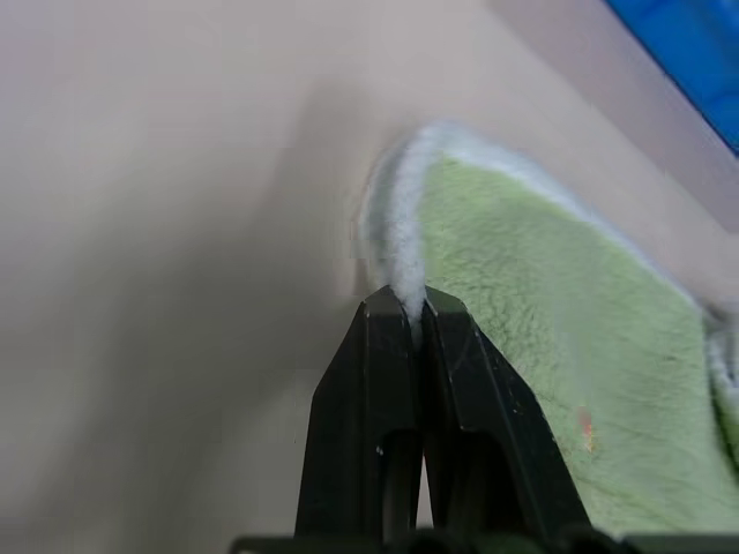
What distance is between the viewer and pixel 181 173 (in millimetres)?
108

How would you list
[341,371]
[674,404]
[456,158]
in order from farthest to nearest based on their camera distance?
[674,404]
[456,158]
[341,371]

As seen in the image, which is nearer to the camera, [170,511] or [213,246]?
[170,511]

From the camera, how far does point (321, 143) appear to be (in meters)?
0.133

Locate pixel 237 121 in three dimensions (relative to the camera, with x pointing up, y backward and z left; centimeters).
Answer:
(4.1, -12.2, 3.5)

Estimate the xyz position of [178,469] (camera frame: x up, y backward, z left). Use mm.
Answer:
(-37, -87, 37)

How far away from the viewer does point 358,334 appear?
0.250ft

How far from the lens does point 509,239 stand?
0.421 feet

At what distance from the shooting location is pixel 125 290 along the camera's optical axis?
0.093 metres

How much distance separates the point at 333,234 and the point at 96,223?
0.180ft

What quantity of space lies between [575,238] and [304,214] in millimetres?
91

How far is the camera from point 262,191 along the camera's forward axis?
118 millimetres

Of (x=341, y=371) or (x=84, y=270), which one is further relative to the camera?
(x=84, y=270)

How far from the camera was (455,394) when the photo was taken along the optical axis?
0.210 feet

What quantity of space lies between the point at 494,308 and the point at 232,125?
83 millimetres

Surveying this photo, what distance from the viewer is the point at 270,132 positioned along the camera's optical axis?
0.126m

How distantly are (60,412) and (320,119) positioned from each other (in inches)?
3.91

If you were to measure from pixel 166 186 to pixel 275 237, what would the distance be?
0.027m

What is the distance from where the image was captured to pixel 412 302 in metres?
0.090

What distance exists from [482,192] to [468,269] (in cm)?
2.6

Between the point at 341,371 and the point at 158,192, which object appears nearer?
the point at 341,371

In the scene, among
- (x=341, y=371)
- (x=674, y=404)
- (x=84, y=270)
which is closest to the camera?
(x=341, y=371)

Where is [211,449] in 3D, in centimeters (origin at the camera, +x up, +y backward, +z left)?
(-3.5, -9.1, 3.1)
